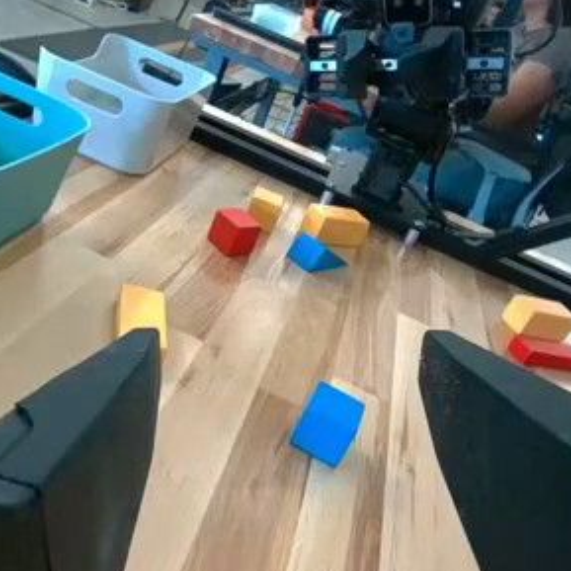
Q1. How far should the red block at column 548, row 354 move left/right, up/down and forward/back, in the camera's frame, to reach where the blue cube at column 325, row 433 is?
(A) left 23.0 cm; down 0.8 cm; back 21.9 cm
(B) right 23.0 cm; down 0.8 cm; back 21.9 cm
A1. A

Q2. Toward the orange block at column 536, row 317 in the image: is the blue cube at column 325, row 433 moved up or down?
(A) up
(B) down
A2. A

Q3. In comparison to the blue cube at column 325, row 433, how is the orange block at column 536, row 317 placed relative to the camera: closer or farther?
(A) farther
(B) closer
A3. A

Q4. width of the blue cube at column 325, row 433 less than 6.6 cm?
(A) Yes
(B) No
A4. A

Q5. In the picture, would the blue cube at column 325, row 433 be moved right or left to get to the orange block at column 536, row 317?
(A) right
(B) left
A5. A

